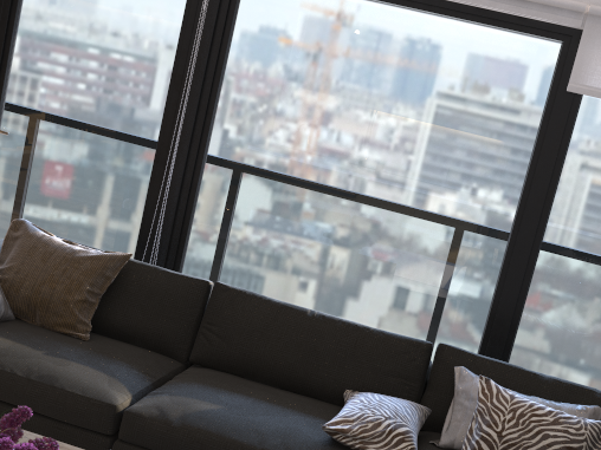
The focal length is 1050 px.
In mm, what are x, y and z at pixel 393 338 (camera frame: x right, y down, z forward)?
(375, 459, 4225)

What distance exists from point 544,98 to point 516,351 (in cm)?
112

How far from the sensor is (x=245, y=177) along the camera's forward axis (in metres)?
4.86

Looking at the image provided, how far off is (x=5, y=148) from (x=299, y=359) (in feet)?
6.35

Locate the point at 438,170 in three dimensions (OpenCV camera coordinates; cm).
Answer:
(61, -24, 465)

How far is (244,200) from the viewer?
4875mm

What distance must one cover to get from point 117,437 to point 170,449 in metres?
0.24

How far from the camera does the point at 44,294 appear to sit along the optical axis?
4.28 metres

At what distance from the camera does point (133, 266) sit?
14.6ft

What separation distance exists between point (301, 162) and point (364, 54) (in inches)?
22.1

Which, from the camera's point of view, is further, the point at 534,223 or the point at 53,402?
the point at 534,223

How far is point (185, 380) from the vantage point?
13.4 feet

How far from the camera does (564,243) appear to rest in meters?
4.55

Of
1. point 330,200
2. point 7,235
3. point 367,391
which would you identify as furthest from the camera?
point 330,200

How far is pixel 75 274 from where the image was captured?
14.1 ft

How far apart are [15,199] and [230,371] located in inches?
62.1

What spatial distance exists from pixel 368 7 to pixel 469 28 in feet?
1.48

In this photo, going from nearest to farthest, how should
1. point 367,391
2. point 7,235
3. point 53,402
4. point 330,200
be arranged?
1. point 53,402
2. point 367,391
3. point 7,235
4. point 330,200

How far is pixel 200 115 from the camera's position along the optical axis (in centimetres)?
485

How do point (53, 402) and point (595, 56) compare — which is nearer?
point (53, 402)

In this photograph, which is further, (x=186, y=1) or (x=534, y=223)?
(x=186, y=1)

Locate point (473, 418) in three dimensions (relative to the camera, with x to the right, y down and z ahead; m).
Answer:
(0.64, 0.72, 3.86)

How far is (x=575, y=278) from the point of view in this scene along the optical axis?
4.55 metres
